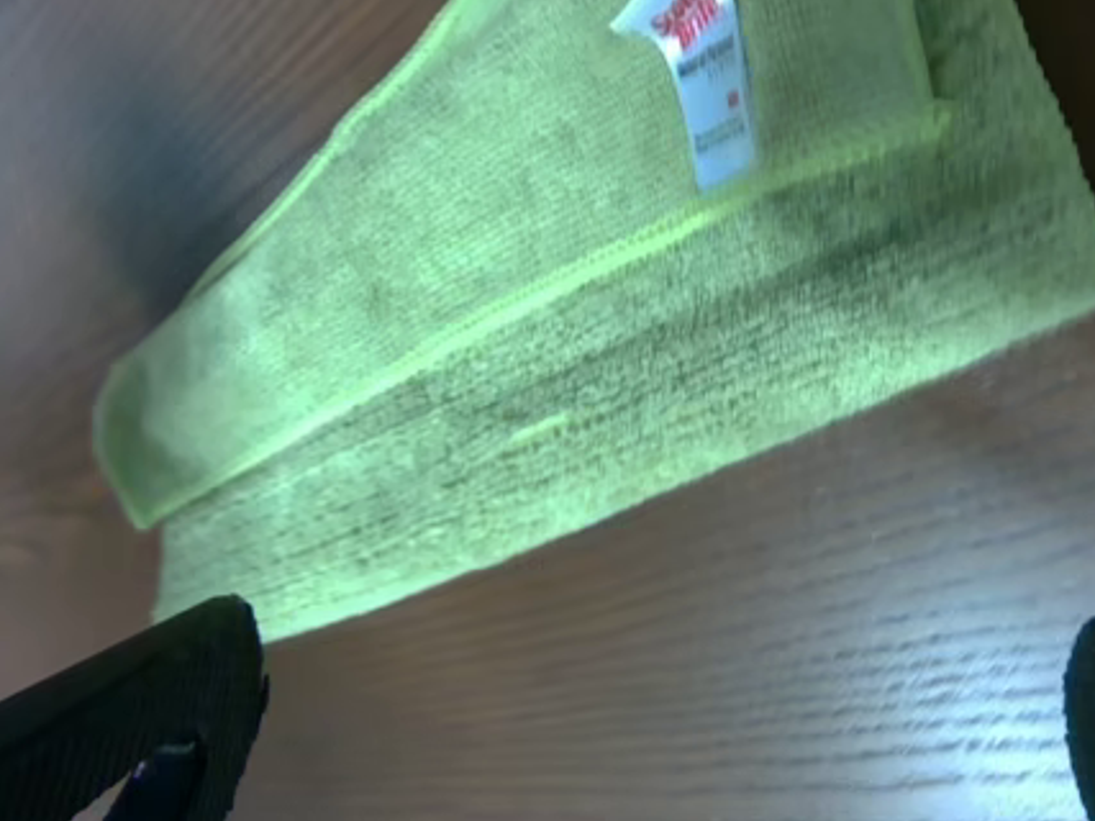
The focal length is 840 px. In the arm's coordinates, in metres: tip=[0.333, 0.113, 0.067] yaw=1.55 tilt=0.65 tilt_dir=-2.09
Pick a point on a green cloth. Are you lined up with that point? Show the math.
Green cloth: at (503, 332)
Spot straight below the gripper: (889, 509)
Gap right in the image ≈ -0.088 m
Gap up in the image ≈ 0.030 m
Image right, in the arm's axes = (cos(yaw), sin(yaw)) = (cos(1.55), sin(1.55)) = (0.021, 1.000)
Image up, in the arm's axes = (-sin(yaw), cos(yaw)) = (-1.000, 0.021)
Move = gap right * image right + gap up * image up = -0.088 * (0.021, 1.000) + 0.030 * (-1.000, 0.021) = (-0.032, -0.087) m
Target = tip + move = (0.333, 0.113) + (-0.032, -0.087) = (0.301, 0.026) m
Length of the move = sqrt((-0.032)^2 + (-0.087)^2) = 0.093 m
Lined up (within 0.02 m)? 0.093 >= 0.02, so no
